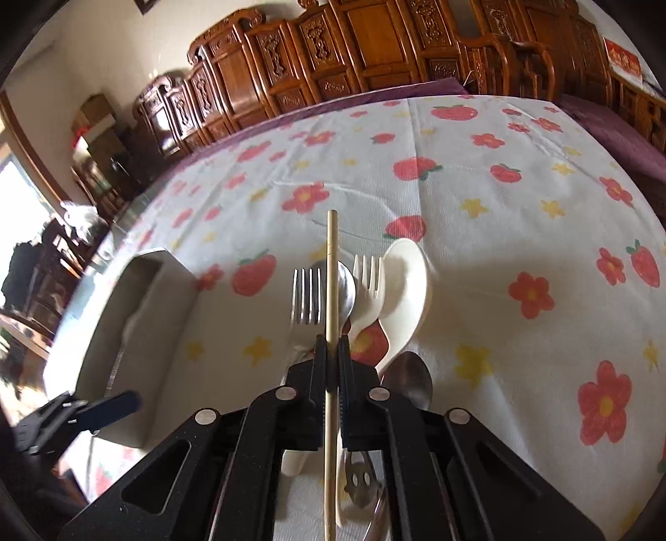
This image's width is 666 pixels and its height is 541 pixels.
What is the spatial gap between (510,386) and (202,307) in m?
0.262

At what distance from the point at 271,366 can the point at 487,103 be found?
507 mm

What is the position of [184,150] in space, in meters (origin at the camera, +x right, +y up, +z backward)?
(-0.954, 0.843, -1.305)

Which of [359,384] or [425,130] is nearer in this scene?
[359,384]

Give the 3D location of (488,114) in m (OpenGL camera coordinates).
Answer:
(0.246, 0.260, -0.282)

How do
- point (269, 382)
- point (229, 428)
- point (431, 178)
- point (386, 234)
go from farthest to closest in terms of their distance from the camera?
point (431, 178) → point (386, 234) → point (269, 382) → point (229, 428)

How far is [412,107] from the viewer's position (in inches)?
14.05

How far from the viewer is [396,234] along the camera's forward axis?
0.201 meters

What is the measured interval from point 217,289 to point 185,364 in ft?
0.267

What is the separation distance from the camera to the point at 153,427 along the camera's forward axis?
167 mm

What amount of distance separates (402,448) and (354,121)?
0.456m

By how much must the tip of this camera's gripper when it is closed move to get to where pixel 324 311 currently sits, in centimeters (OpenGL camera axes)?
(-0.6, 1.6, -4.2)

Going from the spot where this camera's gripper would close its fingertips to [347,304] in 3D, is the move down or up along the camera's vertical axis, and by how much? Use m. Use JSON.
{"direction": "up", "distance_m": 0.021}

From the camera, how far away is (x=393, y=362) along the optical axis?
12.6 centimetres

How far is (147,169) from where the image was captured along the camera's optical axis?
1445 millimetres

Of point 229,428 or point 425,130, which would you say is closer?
point 229,428

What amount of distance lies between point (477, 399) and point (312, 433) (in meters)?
0.100

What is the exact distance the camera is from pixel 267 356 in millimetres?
176

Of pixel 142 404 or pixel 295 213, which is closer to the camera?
pixel 142 404

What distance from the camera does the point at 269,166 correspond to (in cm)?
37.1

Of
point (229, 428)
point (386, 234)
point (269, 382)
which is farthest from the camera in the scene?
point (386, 234)

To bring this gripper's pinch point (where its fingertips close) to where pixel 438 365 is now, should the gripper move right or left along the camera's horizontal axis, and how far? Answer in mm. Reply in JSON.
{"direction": "right", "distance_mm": 61}

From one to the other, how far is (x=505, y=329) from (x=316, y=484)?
146mm

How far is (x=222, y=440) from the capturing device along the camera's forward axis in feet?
0.206

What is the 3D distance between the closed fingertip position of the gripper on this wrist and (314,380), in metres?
0.042

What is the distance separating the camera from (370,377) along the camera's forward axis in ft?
0.293

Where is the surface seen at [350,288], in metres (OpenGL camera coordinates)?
(0.013, -0.005, -0.170)
